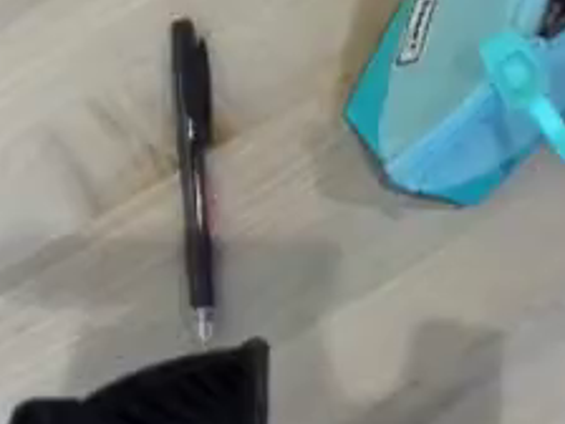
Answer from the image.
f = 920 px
Depth reading at point (x=462, y=114)? Answer in a sentence.
Answer:
Point (x=462, y=114) sits about 36 centimeters away.
Give me the range from the camera to point (x=546, y=288). Tell me briefly.
Answer:
Roughly 44 centimeters.
If I'm looking through this camera, how far away is point (x=208, y=190)? Tell me briefly.
Answer:
Looks like 42 centimeters.
What's the z-distance of point (x=1, y=379) from the camera? Tell me briefly.
Answer:
39 centimeters from the camera.
What's the camera depth reading for point (x=467, y=309)? Tell me briefly.
Answer:
About 43 centimeters.
How far back from the lens is point (x=132, y=44)? Tell me briefly.
Answer:
Somewhere near 42 centimeters.
